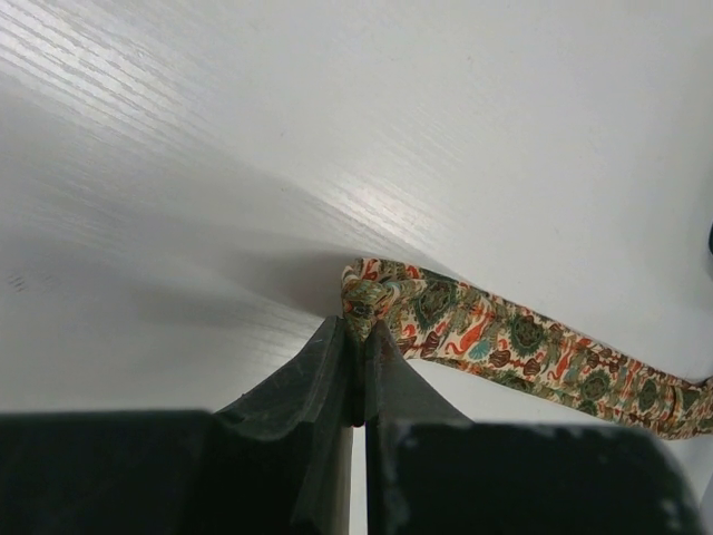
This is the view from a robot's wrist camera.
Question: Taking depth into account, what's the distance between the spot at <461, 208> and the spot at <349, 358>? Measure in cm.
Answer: I get 14.5 cm.

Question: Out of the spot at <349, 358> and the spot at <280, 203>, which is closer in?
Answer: Should be the spot at <349, 358>.

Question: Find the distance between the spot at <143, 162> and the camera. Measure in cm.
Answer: Looks like 14.7 cm.

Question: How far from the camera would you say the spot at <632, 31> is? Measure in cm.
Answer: 27.8 cm or so.

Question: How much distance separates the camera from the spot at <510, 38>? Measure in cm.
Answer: 22.3 cm, roughly.

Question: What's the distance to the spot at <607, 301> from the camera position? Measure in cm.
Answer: The depth is 34.6 cm.

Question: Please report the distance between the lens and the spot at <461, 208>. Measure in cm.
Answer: 23.2 cm.

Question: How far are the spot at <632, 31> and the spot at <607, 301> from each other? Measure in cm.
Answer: Roughly 17.9 cm in a straight line.

